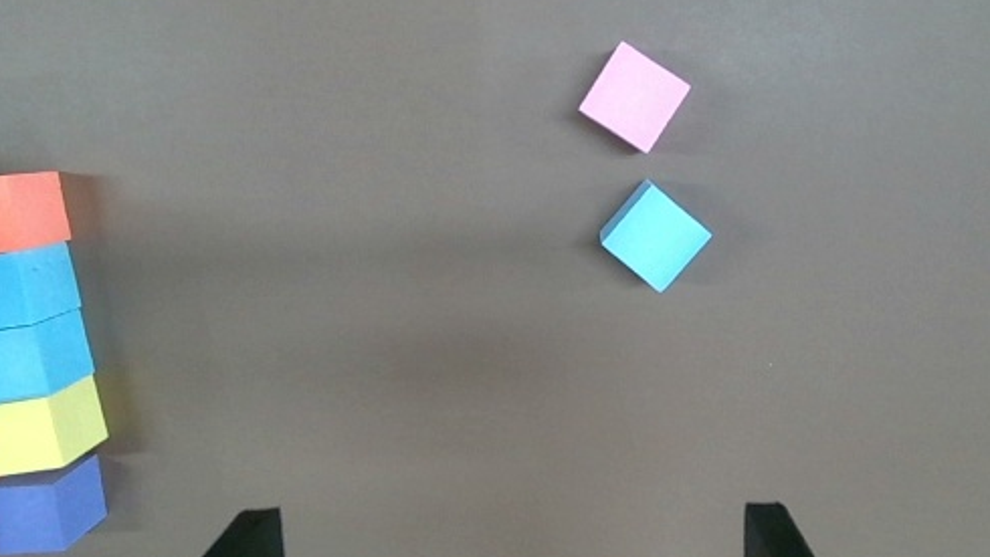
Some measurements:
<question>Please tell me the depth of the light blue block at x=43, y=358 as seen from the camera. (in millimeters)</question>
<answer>621 mm</answer>
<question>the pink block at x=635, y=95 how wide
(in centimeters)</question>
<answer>6.3 cm</answer>
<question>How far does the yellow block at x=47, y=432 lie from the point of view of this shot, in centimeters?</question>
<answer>62.7 cm</answer>
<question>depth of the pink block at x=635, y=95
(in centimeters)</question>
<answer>58.1 cm</answer>
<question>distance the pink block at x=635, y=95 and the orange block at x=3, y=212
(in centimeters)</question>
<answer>49.7 cm</answer>
